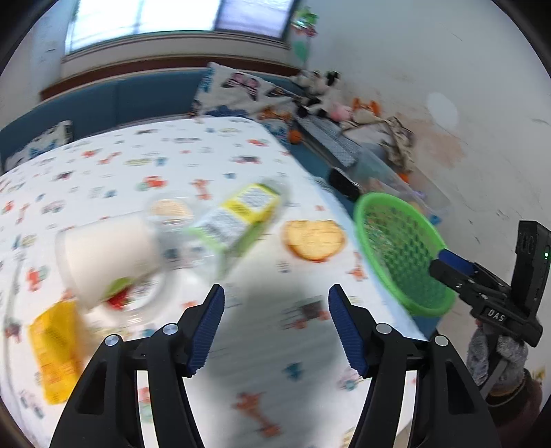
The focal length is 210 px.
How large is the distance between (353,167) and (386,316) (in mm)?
844

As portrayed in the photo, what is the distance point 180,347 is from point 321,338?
0.164 metres

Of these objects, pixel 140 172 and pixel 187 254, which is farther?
pixel 140 172

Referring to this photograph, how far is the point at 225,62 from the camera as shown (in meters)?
1.069

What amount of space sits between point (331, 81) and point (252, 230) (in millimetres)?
1260

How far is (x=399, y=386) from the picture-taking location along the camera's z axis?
0.043 m

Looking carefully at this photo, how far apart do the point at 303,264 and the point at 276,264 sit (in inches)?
1.34

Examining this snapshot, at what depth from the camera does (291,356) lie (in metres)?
0.175

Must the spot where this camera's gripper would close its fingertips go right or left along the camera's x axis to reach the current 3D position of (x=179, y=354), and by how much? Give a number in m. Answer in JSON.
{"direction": "left", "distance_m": 0.034}

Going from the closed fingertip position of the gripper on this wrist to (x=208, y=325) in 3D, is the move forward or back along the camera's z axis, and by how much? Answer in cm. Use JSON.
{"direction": "back", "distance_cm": 4.5}

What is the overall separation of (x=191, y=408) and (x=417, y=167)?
115.1cm

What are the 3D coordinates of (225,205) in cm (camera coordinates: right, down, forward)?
(-4.8, -2.8, 20.3)

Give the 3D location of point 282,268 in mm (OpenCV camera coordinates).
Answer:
(9, 38, 239)

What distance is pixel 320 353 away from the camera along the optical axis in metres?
0.182

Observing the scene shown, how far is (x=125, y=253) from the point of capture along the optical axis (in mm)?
130

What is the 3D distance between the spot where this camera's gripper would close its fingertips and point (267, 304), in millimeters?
84

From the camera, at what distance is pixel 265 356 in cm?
17.0

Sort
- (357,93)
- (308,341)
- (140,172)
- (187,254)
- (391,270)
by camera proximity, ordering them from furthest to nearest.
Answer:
(357,93) > (391,270) > (140,172) > (187,254) > (308,341)

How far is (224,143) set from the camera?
39.7cm

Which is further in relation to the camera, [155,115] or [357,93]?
[357,93]

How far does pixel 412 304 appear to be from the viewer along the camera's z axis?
243 millimetres

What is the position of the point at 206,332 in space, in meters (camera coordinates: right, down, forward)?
(-0.030, 0.043, 0.083)

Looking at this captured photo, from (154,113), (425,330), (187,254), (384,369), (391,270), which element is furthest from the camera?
(154,113)

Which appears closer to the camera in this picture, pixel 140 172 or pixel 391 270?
pixel 140 172

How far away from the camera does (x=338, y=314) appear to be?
0.099m

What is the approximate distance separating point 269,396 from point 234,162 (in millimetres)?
348

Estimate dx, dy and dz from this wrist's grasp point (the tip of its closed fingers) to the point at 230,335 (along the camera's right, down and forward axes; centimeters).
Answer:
(-4.1, 5.7, 4.5)
